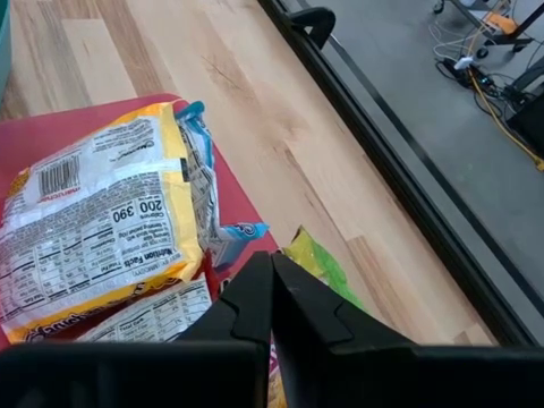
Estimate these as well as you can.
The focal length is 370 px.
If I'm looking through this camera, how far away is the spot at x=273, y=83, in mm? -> It's roughly 443 mm from the lens.
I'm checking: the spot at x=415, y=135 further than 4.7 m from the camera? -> no
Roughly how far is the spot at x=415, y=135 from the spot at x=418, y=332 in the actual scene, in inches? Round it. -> approx 78 in
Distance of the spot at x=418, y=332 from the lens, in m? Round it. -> Close to 0.34 m.
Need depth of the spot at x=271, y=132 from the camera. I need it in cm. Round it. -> 40 cm, roughly.
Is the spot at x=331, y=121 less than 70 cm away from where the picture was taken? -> yes
